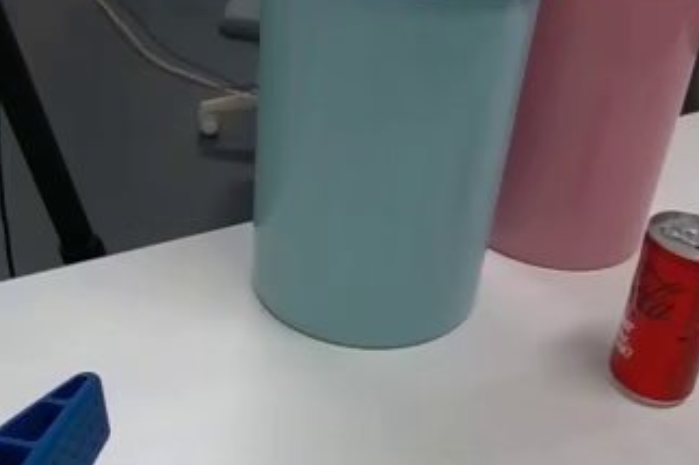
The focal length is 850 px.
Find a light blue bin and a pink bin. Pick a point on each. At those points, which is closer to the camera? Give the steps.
Light blue bin: at (390, 91), depth ≈ 38.6 cm
Pink bin: at (617, 40), depth ≈ 49.2 cm
Depths: 38.6 < 49.2
Answer: light blue bin
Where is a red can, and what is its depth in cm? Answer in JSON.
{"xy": [682, 273], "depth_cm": 41.9}
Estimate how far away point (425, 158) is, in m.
0.41
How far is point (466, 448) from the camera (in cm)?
40.9
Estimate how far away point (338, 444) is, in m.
0.40
